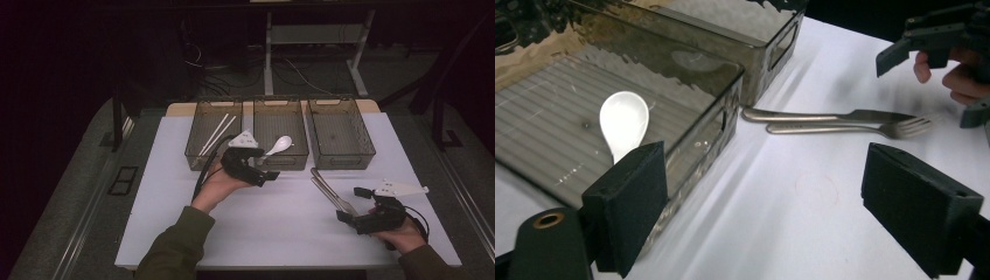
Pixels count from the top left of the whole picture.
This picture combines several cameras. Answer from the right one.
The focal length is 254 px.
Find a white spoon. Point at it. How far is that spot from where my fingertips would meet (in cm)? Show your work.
Where the fingertips would meet: pixel (764, 156), depth ≈ 11.4 cm
White spoon: pixel (623, 123), depth ≈ 23.6 cm
Ahead = object depth - fingertip depth = 23.6 - 11.4 = 12.2 cm
Right of the fingertips ≈ -12.0 cm
Down from the fingertips ≈ -2.3 cm
Total distance = √(ahead² + right² + down²) = √(12.2² + (-12.0)² + (-2.3)²) = 17.3 cm
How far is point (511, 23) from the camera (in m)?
0.265
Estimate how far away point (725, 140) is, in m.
0.238
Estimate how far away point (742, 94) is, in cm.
27.4
